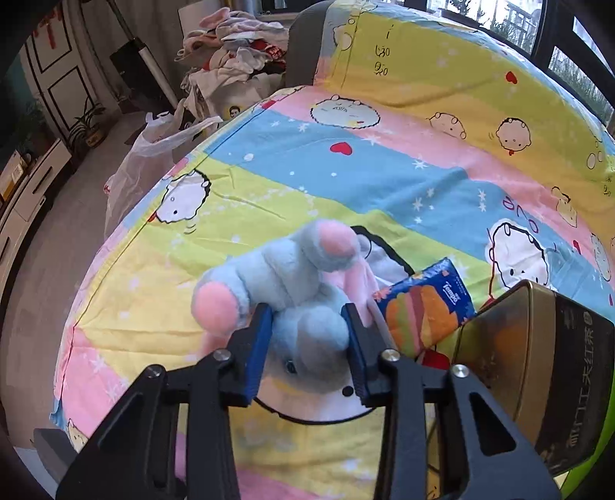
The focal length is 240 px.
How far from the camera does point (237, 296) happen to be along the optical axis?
10.5 cm

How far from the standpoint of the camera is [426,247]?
19.2 cm

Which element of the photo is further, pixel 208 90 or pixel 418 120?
pixel 208 90

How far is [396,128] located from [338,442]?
35.3 cm

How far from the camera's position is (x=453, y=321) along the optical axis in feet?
0.435

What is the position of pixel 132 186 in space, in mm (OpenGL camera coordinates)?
(-322, 118, -329)

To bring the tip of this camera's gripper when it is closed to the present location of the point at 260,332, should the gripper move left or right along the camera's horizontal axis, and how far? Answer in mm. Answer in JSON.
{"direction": "left", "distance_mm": 21}

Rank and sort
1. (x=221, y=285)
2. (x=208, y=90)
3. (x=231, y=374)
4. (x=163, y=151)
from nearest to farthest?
(x=231, y=374) < (x=221, y=285) < (x=163, y=151) < (x=208, y=90)

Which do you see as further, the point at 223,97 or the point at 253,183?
the point at 223,97

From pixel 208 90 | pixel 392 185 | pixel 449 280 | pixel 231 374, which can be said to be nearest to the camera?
pixel 231 374

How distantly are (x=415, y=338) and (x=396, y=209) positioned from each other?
0.121 meters

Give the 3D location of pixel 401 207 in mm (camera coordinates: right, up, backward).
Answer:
(86, 41, -207)

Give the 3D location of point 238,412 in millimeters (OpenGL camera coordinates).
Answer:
(-49, -112, -130)

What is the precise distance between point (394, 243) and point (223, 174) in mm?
184

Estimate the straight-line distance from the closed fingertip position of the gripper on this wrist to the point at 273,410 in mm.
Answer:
76

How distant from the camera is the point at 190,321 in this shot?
160 millimetres

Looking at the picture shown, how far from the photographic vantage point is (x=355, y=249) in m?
0.115

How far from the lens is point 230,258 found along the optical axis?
18.6 centimetres

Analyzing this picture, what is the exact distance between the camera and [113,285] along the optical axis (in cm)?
16.8

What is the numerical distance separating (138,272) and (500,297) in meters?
0.290

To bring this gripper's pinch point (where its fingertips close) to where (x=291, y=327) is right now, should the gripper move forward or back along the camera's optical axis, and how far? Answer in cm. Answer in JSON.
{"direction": "back", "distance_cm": 2.1}

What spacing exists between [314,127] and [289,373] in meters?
0.273

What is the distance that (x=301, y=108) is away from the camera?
0.968 feet

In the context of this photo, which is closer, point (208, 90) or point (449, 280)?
point (449, 280)

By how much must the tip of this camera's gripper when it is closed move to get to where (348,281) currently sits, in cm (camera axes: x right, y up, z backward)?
(2.5, 1.6, -2.9)

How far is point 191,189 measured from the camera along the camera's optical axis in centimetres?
21.9

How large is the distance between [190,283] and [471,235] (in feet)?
0.866
